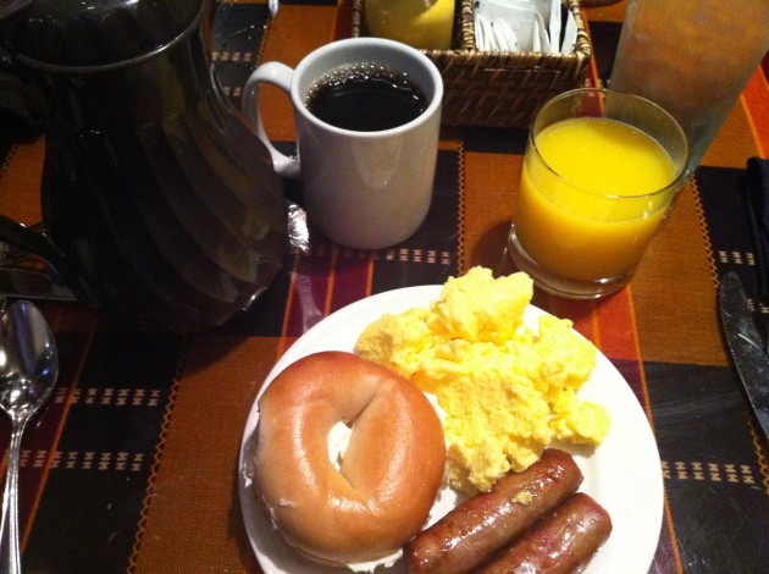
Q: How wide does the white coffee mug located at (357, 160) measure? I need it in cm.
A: 8.9
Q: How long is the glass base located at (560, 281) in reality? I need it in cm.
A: 5.9
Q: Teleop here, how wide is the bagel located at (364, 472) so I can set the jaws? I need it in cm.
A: 8.9
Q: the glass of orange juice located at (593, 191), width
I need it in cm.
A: 7.8
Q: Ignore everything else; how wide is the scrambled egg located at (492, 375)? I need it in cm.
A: 10.8
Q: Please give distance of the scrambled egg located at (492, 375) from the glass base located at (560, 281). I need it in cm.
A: 9.6
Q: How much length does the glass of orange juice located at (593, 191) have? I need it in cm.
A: 11.2
